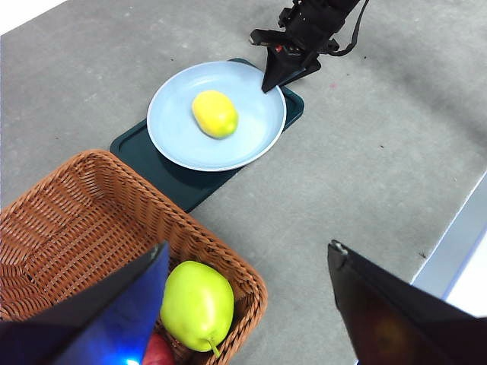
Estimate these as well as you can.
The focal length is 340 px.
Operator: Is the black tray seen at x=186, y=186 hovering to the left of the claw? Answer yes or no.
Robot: yes
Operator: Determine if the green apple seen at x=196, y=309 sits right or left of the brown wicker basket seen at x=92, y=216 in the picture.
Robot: right
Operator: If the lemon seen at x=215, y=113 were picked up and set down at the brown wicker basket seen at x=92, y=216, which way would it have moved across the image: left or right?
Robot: left
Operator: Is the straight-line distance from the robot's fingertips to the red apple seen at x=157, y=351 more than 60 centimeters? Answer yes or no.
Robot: no
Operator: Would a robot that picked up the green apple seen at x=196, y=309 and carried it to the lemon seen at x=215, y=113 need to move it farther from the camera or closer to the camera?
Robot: farther
